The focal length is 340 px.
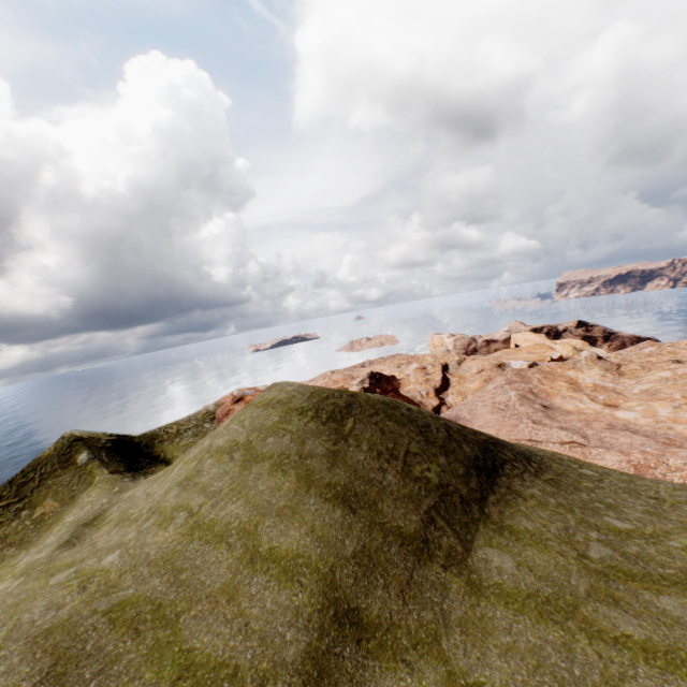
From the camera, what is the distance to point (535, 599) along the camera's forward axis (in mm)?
9906

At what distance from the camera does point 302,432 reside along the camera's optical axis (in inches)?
602

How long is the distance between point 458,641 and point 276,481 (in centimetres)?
754

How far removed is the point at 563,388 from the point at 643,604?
3693 centimetres

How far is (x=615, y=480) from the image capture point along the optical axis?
20781 mm

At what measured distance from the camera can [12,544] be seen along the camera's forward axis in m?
21.4

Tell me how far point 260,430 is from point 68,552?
371 inches

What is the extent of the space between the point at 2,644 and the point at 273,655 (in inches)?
267

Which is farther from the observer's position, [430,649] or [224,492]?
[224,492]

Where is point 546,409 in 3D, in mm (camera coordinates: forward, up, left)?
(36156, -6949, -21411)

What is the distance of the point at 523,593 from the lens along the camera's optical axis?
10102 mm

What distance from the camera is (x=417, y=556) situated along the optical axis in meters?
10.9

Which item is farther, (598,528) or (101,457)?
(101,457)

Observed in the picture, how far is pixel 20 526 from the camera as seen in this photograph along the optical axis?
22500 mm

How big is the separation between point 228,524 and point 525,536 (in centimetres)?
1063

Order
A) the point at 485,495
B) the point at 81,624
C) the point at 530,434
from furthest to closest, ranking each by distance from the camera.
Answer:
the point at 530,434 > the point at 485,495 > the point at 81,624

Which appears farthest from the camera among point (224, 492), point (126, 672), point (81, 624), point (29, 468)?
point (29, 468)

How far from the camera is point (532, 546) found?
11.9 metres

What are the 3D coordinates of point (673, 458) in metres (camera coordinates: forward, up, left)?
(22.33, -7.50, -21.46)

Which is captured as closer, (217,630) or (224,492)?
(217,630)

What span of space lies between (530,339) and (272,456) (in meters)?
78.8

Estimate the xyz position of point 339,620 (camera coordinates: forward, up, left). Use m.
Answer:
(9.06, -7.32, 0.10)

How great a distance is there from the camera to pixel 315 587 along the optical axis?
31.7ft
